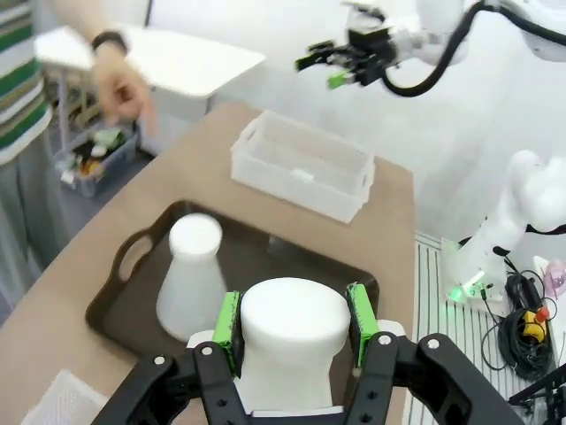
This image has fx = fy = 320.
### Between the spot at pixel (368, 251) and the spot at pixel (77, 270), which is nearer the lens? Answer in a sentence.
The nearer one is the spot at pixel (77, 270).

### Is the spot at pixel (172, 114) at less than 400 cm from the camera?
Yes.

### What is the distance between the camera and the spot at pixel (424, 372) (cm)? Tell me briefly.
Looks like 8.6 cm.

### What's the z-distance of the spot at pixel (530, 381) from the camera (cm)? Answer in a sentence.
It's about 58.0 cm away.

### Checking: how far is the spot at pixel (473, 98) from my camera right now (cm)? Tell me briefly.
Depth: 119.9 cm.

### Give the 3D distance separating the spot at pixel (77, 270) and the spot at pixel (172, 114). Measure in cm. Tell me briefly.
Estimated: 158.0 cm.

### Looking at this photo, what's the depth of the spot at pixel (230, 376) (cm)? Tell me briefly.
About 8.4 cm from the camera.

